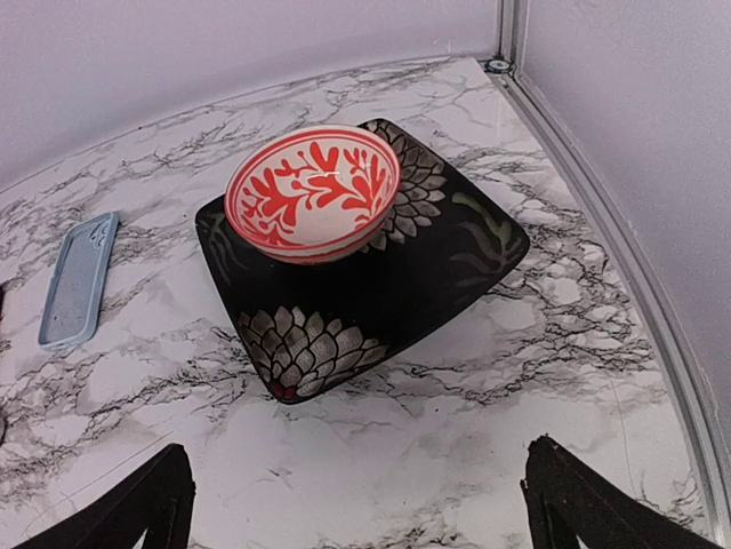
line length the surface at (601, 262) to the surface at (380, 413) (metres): 0.193
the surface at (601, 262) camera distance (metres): 0.254
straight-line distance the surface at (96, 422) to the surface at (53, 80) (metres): 0.488
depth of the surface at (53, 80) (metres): 0.405
